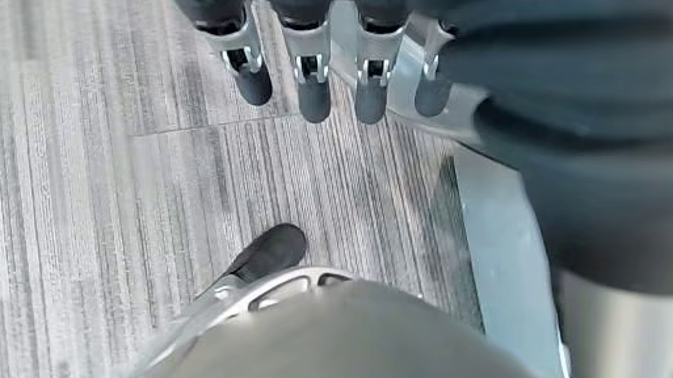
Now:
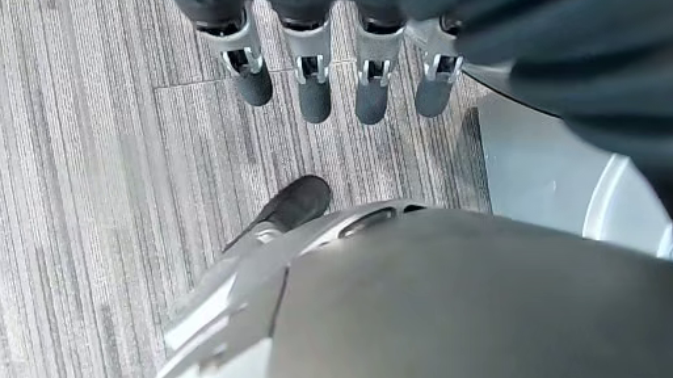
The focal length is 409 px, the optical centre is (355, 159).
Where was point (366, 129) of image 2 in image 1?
[344, 174]
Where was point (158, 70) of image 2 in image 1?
[134, 119]
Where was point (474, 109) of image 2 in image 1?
[450, 158]
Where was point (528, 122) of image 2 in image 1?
[500, 173]
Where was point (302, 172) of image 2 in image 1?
[277, 220]
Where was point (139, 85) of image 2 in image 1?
[114, 134]
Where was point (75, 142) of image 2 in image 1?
[44, 190]
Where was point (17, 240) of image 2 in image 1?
out of view
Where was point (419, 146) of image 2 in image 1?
[396, 194]
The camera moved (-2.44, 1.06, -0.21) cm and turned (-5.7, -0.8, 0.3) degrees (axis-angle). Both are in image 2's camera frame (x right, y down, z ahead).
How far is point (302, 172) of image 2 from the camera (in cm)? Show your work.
Same point in image 1: (277, 220)
Lens distortion: small
Corrected for the turn = (277, 220) rotated by (5.7, 0.8, -0.3) degrees = (284, 179)
Parallax in x = 284 - 302 = -18 px
Pixels from centre = 284 - 355 = -71 px
Depth = (focal length * move right - pixels from centre * move ahead) / parallax = (409 * (-2.44) - (-71) * (-0.21)) / (-18) = (-997.96 - 14.91) / (-18) = -1012.87 / (-18) = 56.3 cm
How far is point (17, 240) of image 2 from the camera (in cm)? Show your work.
Same point in image 1: out of view, so can't triangulate
Depth: about 50.3 cm
